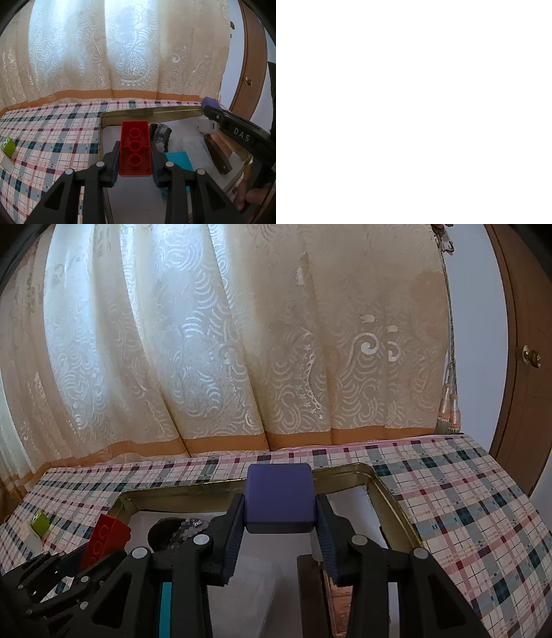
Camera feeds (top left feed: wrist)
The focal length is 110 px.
- Quick check: width of the red brick at x=135, y=148?
- A gripper closing on the red brick at x=135, y=148 needs an opening of about 1.2 inches.
- Estimate the camera's range to the teal card at x=179, y=160.
- From the lens, the teal card at x=179, y=160 is about 5.1 inches away.
